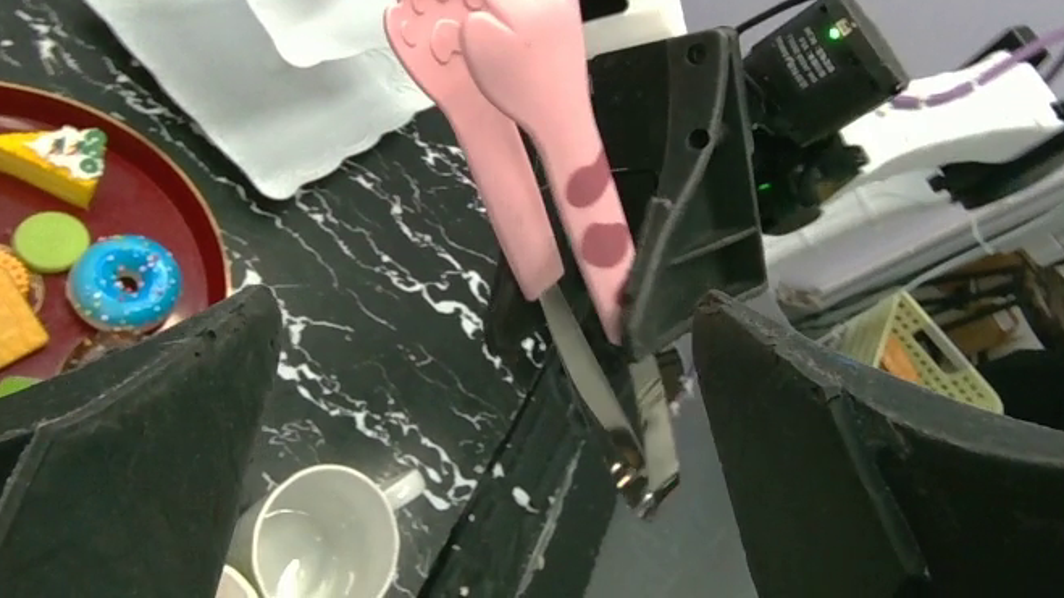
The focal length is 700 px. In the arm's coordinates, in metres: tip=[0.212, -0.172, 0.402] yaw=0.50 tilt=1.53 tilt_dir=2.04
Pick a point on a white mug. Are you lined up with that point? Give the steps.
White mug: pixel (314, 540)
Going straight down, the gripper lands at: (138, 575)
Gap right in the picture ≈ 0.088 m
Gap up in the picture ≈ 0.021 m
Picture right, in the arm's axes = (cos(yaw), sin(yaw)) = (cos(0.50), sin(0.50)) = (0.878, 0.479)
Picture up, in the arm's axes = (-sin(yaw), cos(yaw)) = (-0.479, 0.878)
Move = gap right × picture right + gap up × picture up = 0.088 × (0.878, 0.479) + 0.021 × (-0.479, 0.878) = (0.067, 0.061) m
Target = tip + move = (0.212, -0.172) + (0.067, 0.061) = (0.279, -0.111) m
Length of the move = √(0.067² + 0.061²) = 0.091 m
Lined up (within 0.02 m)? 0.091 ≥ 0.02, so no
